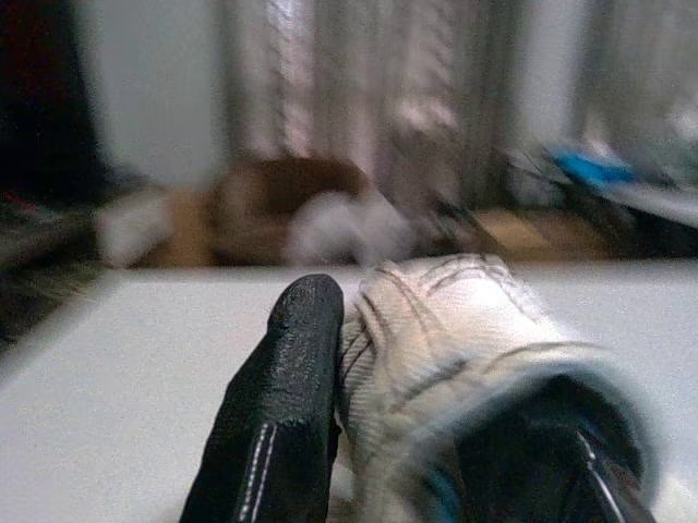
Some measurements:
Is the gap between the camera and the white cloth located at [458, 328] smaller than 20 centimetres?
Yes
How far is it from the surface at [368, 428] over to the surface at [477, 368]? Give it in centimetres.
Roughly 1.9 centimetres
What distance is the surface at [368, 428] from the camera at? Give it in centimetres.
Roughly 7.0 centimetres
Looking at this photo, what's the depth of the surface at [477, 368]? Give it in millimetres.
Roughly 67 millimetres
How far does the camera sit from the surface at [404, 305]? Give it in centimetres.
Roughly 8.6 centimetres
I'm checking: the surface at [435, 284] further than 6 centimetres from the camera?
Yes
